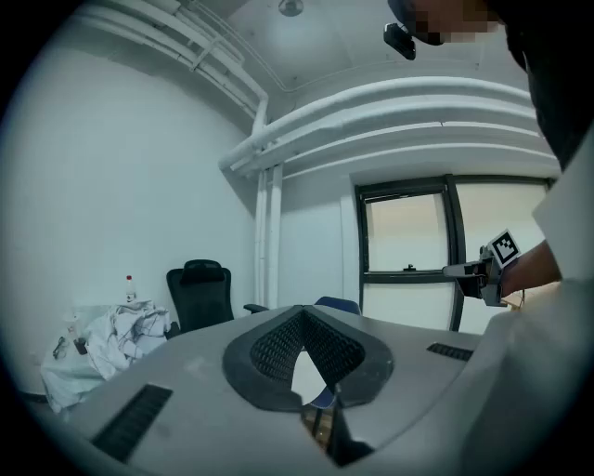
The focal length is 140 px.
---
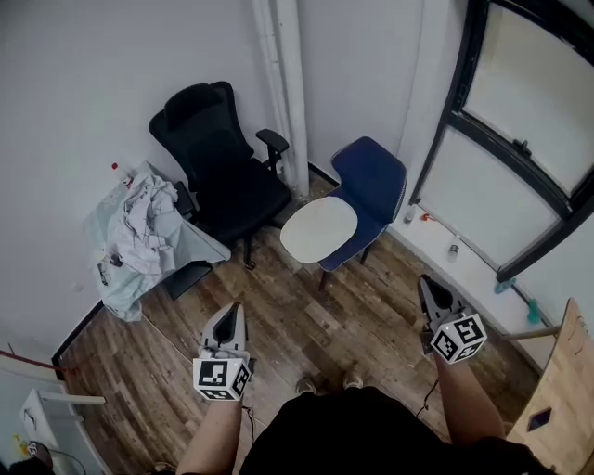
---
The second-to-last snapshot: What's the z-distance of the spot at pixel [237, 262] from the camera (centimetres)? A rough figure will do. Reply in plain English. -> Looks like 136 centimeters.
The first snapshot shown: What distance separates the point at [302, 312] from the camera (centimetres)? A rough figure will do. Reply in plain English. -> Estimated at 10 centimeters.
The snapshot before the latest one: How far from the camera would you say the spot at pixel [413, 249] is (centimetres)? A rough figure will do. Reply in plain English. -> The spot at pixel [413, 249] sits about 105 centimeters away.
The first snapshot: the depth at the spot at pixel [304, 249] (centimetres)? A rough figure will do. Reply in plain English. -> Its depth is about 125 centimeters.
